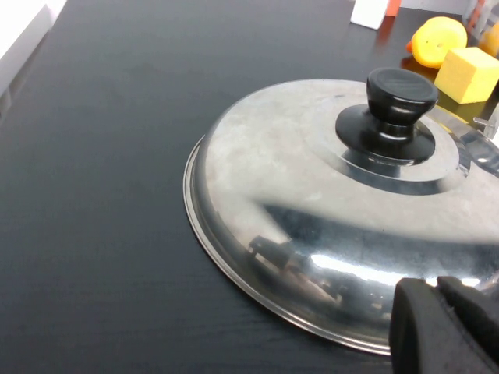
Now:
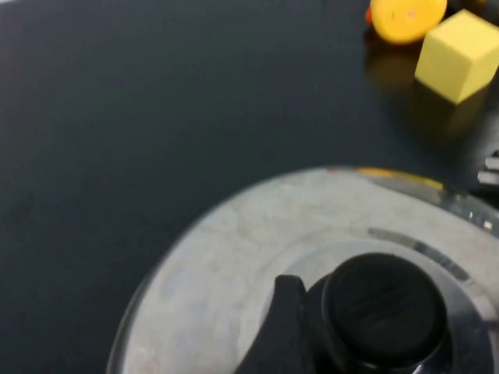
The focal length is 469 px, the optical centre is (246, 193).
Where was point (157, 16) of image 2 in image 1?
out of view
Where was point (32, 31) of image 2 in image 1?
out of view
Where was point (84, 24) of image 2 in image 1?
out of view
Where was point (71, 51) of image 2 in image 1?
out of view
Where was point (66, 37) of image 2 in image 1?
out of view
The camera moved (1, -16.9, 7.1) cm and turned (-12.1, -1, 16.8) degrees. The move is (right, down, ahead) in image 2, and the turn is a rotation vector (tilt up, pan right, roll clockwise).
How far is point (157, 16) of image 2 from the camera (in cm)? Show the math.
In image 1: out of view, so can't triangulate
Depth by eye ≈ 34.8 cm
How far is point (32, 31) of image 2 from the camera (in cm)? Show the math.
In image 1: out of view, so can't triangulate
Depth by eye ≈ 35.0 cm
